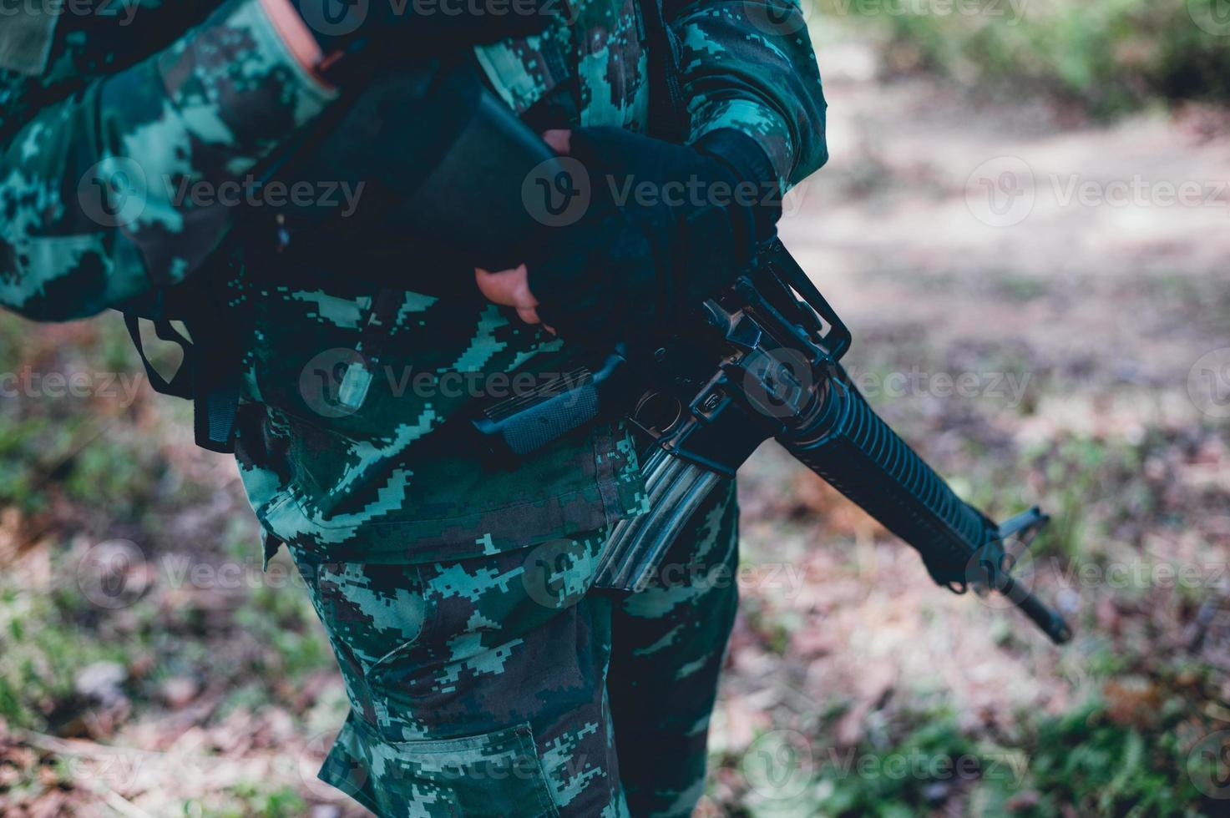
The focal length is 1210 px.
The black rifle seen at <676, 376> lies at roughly forty-seven inches from the camera.
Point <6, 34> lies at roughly thirty-six inches from the camera.
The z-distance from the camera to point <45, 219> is thirty-six inches.
